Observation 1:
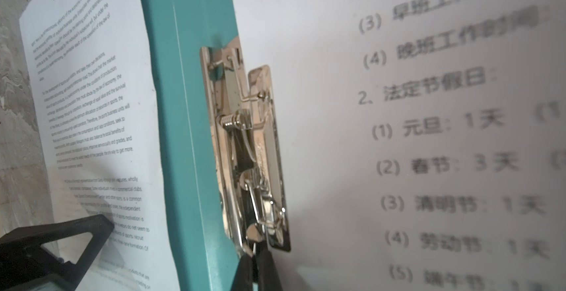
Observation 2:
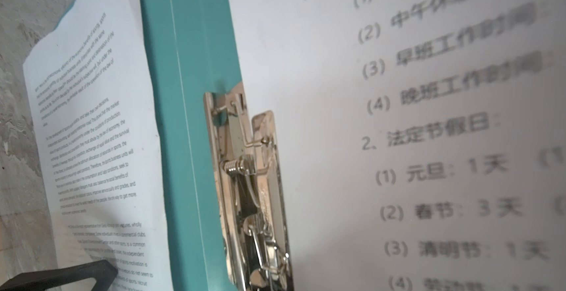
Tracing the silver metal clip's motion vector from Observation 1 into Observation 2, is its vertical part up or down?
down
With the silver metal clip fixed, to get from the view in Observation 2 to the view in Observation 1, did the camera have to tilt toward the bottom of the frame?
yes
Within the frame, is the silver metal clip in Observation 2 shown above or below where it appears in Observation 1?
below
